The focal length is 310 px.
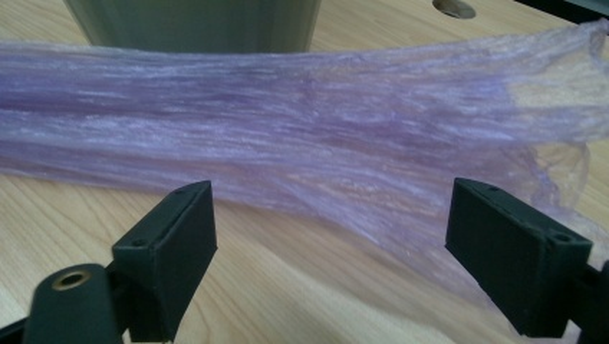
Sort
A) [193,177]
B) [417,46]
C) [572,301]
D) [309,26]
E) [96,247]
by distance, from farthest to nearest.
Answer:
[417,46], [309,26], [193,177], [96,247], [572,301]

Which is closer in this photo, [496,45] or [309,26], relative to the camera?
[309,26]

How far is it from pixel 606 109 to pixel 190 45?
31.2 centimetres

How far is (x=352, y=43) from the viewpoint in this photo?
0.919 feet

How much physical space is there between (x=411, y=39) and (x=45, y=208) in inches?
12.11

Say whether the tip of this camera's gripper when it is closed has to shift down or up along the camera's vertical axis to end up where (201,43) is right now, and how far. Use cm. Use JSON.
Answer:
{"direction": "up", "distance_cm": 8.5}

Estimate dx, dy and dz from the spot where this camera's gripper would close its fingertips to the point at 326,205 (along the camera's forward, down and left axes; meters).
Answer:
(0.058, 0.012, -0.004)

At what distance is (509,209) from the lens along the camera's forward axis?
75mm

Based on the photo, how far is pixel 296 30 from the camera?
0.695ft

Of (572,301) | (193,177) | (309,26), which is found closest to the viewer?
(572,301)

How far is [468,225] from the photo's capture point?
0.282 feet

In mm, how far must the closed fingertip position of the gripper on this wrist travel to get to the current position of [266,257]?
58

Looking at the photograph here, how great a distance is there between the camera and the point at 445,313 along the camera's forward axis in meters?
0.145

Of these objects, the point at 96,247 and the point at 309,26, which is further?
the point at 309,26

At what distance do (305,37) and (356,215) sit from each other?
137 mm

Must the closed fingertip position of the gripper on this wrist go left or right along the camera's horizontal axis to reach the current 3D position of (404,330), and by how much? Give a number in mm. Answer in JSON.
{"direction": "right", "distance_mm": 36}

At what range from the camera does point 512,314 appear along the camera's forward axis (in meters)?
0.072

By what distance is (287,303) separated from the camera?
139 mm

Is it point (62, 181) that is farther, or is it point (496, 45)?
point (496, 45)

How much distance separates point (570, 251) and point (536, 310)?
15 millimetres

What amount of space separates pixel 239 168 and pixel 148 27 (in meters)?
0.097

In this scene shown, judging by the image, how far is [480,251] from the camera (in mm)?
82

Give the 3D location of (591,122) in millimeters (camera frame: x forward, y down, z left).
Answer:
(233, -37, -216)

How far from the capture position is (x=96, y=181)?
16.4cm

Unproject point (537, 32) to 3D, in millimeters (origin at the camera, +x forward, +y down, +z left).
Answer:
(334, -151, -252)

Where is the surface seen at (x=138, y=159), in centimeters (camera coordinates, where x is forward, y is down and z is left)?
(16.7, -0.7, 8.9)

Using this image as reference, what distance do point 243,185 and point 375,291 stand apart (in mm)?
86
